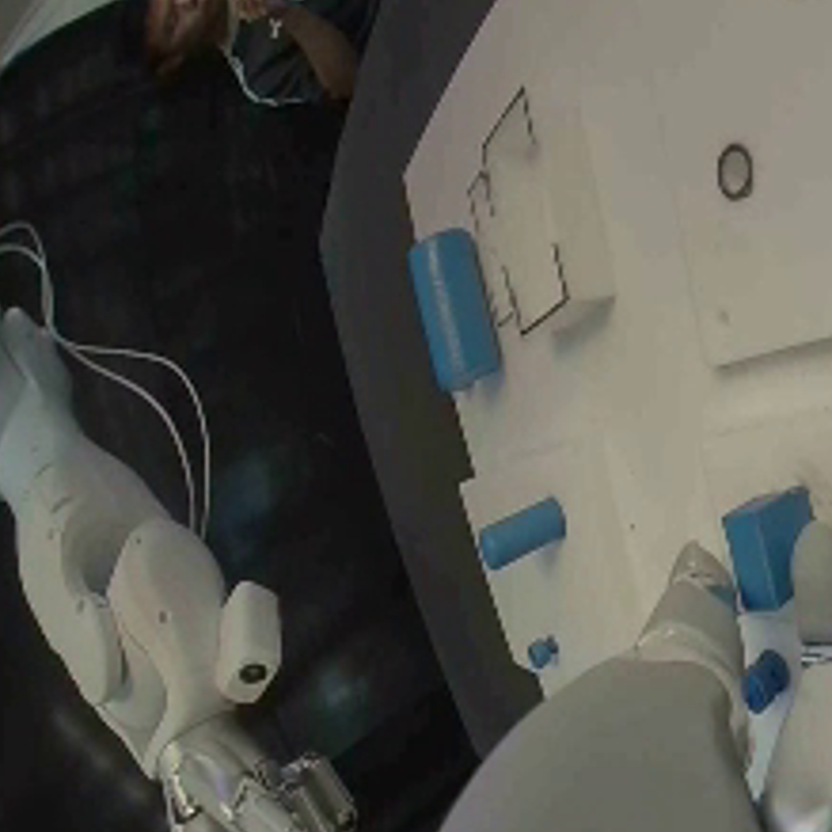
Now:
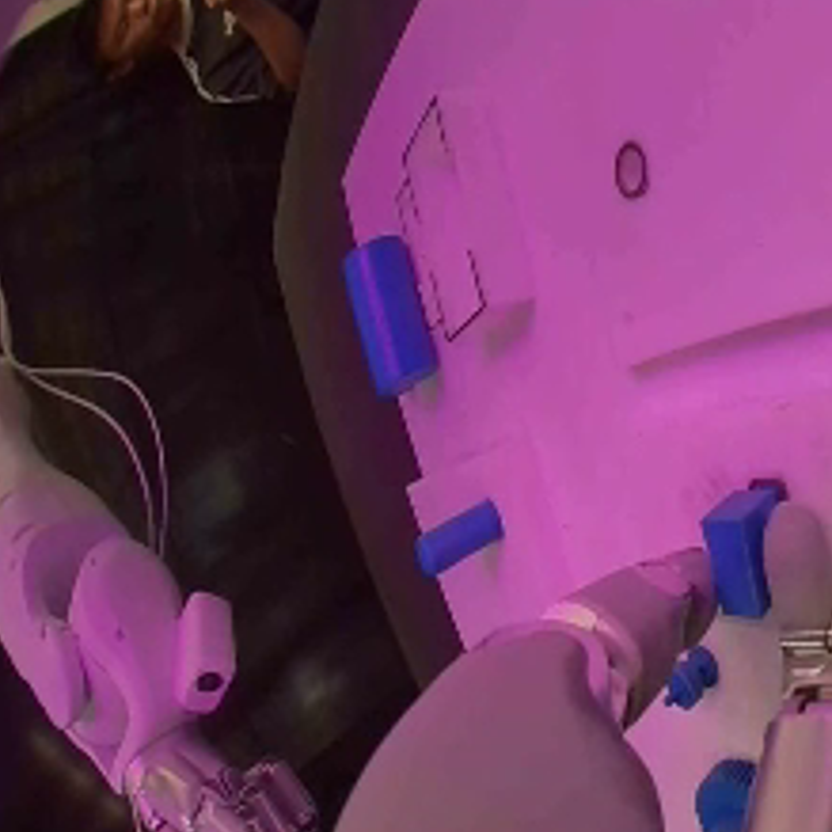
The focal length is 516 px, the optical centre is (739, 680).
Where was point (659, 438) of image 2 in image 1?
[749, 439]
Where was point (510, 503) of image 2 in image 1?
[574, 502]
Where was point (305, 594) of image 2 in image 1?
[337, 595]
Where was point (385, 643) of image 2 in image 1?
[417, 647]
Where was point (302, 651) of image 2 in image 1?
[329, 650]
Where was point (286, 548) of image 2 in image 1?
[319, 549]
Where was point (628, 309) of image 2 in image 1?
[724, 308]
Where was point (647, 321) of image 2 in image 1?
[744, 320]
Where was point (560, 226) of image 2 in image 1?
[648, 224]
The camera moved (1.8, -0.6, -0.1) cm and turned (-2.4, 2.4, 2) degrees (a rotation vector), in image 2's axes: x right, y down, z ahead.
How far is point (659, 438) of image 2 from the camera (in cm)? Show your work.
Match in image 1: (749, 439)
Lens distortion: too large to triangulate
Depth by eye ~ 14.1 cm
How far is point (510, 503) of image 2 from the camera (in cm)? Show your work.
Match in image 1: (574, 502)
Lens distortion: too large to triangulate
Depth by eye ~ 20.4 cm
